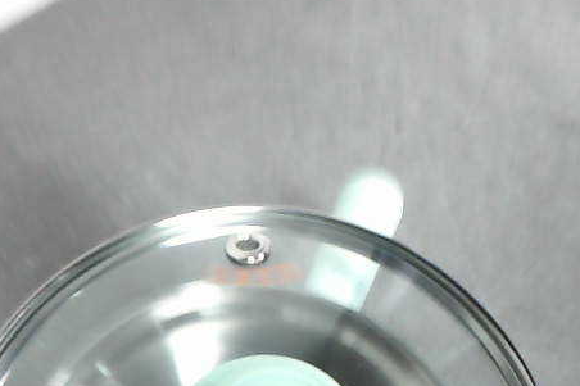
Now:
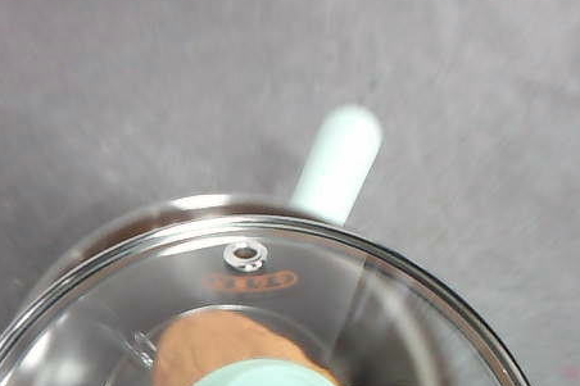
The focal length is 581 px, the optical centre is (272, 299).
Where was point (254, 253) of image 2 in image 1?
moved
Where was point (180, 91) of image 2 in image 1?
[201, 138]
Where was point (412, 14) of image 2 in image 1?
[440, 48]
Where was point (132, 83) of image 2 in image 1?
[153, 131]
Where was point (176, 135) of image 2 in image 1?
[196, 184]
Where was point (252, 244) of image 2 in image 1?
moved
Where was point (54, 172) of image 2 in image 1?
[74, 226]
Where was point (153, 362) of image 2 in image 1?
out of view
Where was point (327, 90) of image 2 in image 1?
[351, 133]
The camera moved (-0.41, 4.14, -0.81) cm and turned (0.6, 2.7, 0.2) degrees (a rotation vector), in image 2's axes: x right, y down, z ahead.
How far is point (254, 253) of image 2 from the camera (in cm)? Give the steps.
Same point in image 1: it moved, so can't triangulate
Depth ≈ 18.4 cm
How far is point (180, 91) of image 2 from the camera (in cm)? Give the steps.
Same point in image 1: (201, 138)
Lens distortion: small
Without the rotation = (201, 138) rotated by (-0.6, -2.7, -0.2) degrees = (173, 144)
Disparity in y = 144 - 91 = 53 px
Pixels from centre = 144 - 299 = -155 px
Depth = (focal length · move down - pixels from centre · move ahead) / disparity = (581 · 4.14 - (-155) · (-0.81)) / 53 = (2405.34 - 125.55) / 53 = 2279.79 / 53 = 43.0 cm
